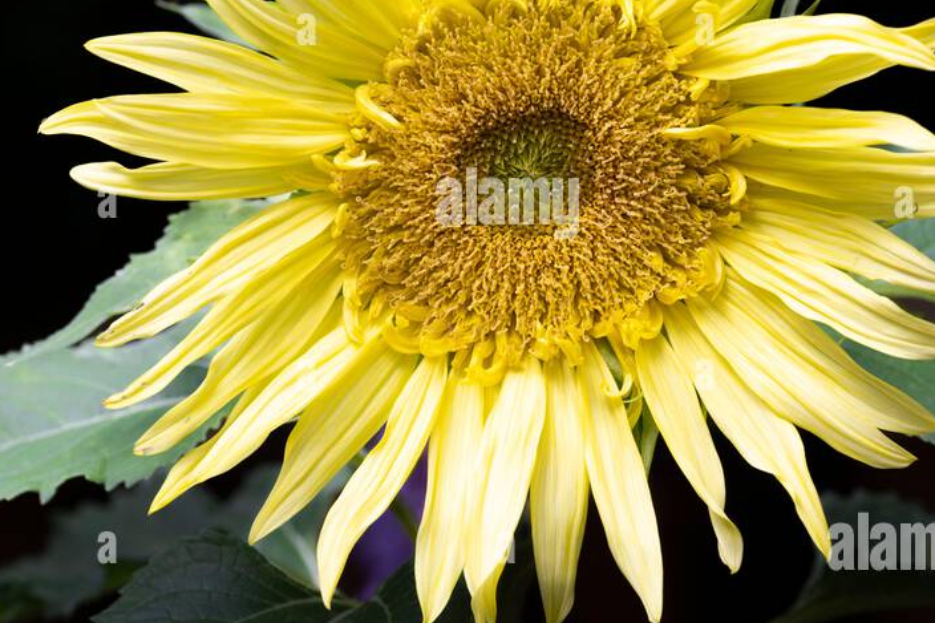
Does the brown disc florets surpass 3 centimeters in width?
Yep
